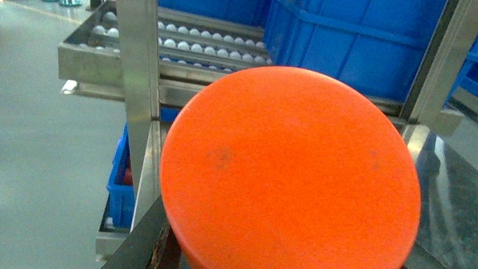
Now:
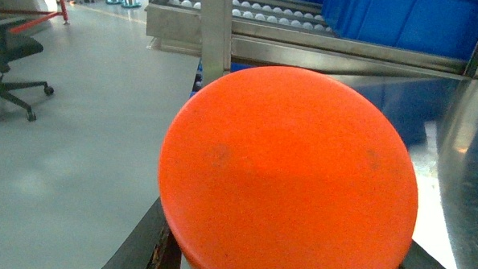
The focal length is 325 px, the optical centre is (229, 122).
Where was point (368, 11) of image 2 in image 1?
[307, 52]
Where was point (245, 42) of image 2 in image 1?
[174, 89]
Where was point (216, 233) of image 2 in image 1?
moved
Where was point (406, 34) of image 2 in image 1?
[345, 76]
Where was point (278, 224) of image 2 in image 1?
moved
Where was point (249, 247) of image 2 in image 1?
moved
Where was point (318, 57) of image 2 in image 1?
hidden
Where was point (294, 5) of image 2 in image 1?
[235, 29]
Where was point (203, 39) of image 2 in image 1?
[125, 86]
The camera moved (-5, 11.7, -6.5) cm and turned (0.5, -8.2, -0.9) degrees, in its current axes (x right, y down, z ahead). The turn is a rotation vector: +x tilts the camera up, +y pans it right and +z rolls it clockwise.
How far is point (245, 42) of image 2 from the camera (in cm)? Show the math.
Match in image 1: (174, 89)
Lens distortion: small
With the camera's turn undone = (174, 89) rotated by (-0.5, 8.2, 0.9) degrees = (222, 92)
Parallax in y = 92 - 42 = 50 px
Pixels from centre = 92 - 122 = -30 px
Depth = (focal length * move down - pixels from centre * move ahead) / parallax = (325 * 11.7 - (-30) * (-6.5)) / 50 = (3802.5 - 195) / 50 = 3607.5 / 50 = 72.2 cm
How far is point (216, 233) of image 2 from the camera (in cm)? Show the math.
Match in image 1: it moved, so can't triangulate
Estimated depth: about 6.2 cm
